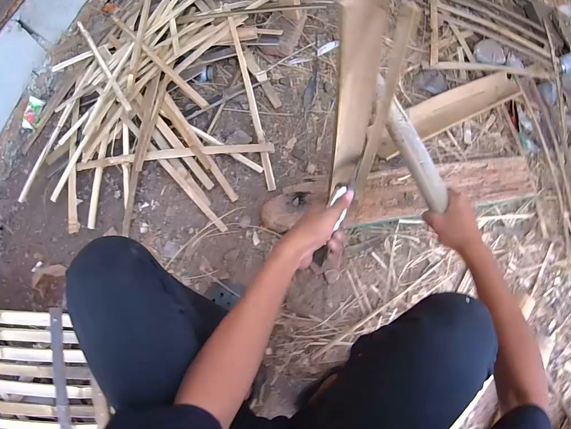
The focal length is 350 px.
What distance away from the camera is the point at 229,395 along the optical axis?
34.1 cm

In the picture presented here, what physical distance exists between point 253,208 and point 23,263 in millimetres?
656

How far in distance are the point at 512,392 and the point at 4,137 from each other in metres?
1.30

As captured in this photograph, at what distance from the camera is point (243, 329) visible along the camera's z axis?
0.38 m

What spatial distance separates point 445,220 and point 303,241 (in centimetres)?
23.6

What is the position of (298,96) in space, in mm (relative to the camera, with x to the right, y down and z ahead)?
(35, -301, 846)

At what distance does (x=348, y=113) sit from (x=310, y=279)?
41.6 cm

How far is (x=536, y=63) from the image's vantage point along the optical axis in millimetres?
854

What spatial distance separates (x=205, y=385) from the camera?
334 mm

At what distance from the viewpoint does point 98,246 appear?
323 millimetres

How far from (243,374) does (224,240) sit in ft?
1.43

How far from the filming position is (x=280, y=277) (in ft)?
1.42

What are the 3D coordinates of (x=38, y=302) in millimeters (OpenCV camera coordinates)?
(-653, 221, 720)

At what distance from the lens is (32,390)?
55.9 cm

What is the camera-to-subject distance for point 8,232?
76.9cm

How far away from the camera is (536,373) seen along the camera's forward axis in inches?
11.47

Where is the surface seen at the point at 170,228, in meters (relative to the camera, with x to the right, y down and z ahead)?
(-0.269, 0.031, 0.778)
